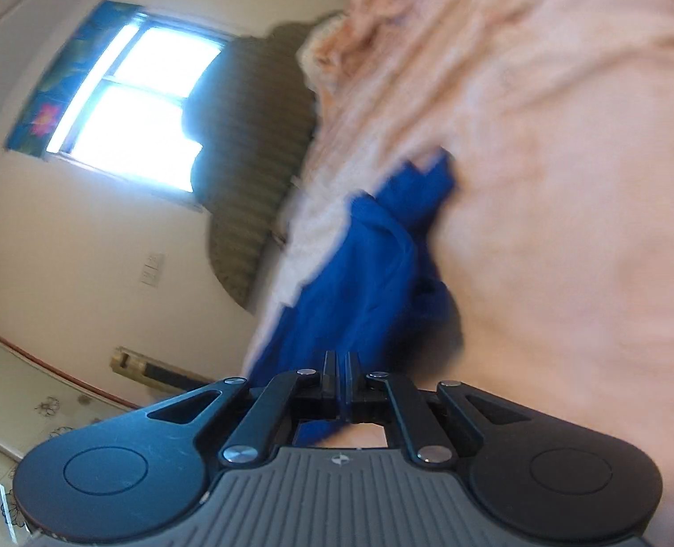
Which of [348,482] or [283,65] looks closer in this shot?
[348,482]

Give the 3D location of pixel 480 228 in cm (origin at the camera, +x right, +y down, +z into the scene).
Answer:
(9.9, -3.1, 21.3)

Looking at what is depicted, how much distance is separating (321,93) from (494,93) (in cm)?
85.9

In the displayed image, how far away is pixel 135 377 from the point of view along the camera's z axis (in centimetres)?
124.6

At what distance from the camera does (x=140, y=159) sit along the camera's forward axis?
1.532 meters

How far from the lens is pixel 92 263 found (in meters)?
1.417

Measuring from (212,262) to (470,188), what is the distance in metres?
1.548

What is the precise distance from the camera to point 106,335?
1426 mm

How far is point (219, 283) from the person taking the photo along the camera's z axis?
1.636m

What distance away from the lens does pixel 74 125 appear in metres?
1.367

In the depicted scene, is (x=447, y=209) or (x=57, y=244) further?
(x=57, y=244)

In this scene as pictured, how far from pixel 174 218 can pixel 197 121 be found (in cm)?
55.2

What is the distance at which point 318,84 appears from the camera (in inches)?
37.63

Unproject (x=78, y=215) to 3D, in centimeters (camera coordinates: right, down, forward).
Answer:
(-141.5, -33.0, 138.7)

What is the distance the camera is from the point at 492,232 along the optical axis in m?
0.200

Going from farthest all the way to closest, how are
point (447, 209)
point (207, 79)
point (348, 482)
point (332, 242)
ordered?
point (207, 79)
point (332, 242)
point (447, 209)
point (348, 482)

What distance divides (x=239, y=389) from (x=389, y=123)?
1.564 ft

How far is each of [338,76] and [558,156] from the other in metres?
0.865

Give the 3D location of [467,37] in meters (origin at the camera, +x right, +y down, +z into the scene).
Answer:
(0.159, -0.292, 0.307)

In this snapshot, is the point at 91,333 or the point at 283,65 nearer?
the point at 91,333

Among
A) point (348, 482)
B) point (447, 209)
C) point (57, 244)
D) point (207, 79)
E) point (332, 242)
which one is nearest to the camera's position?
point (348, 482)

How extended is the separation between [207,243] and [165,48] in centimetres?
137.7

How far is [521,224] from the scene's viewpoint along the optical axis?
0.178m
